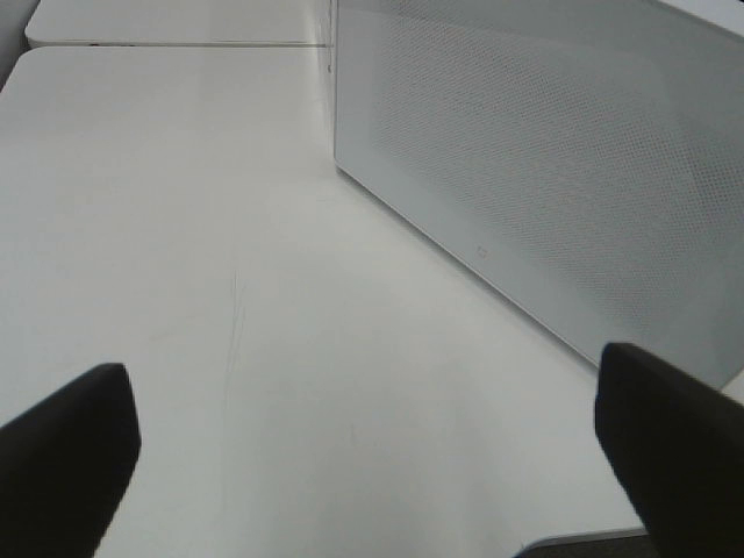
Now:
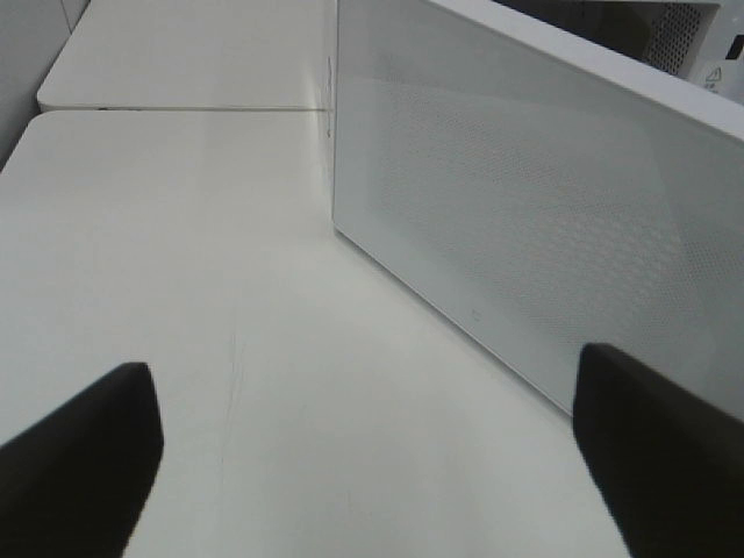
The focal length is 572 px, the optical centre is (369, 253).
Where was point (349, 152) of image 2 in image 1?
[350, 85]
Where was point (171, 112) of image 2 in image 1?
[165, 47]
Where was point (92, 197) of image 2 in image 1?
[87, 135]
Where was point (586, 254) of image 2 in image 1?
[596, 185]
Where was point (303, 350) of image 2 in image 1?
[306, 289]
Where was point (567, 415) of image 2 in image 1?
[572, 349]
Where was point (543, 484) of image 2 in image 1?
[545, 418]
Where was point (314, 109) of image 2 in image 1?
[314, 45]
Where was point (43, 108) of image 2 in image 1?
[32, 44]
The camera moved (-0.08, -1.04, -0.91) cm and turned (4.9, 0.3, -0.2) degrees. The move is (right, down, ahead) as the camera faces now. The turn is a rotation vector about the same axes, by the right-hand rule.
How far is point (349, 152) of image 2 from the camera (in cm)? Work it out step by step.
Same point in image 1: (350, 85)
Lens distortion: small
Corrected for the turn = (350, 85) rotated by (-4.9, -0.3, 0.2) degrees = (348, 137)
Disparity in y = 137 − 152 = -15 px
Pixels from centre = 137 − 253 = -116 px
Depth = (focal length × move down − pixels from centre × move ahead) ÷ disparity = (572 × (-1.04) − (-116) × (-0.91)) ÷ (-15) = (-594.88 − 105.56) ÷ (-15) = -700.44 ÷ (-15) = 46.7 cm
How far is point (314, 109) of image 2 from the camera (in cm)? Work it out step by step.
Same point in image 1: (314, 45)
Lens distortion: small
Corrected for the turn = (314, 45) rotated by (-4.9, -0.3, 0.2) degrees = (313, 99)
Disparity in y = 99 − 109 = -10 px
Pixels from centre = 99 − 253 = -154 px
Depth = (focal length × move down − pixels from centre × move ahead) ÷ disparity = (572 × (-1.04) − (-154) × (-0.91)) ÷ (-10) = (-594.88 − 140.14) ÷ (-10) = -735.02 ÷ (-10) = 73.5 cm
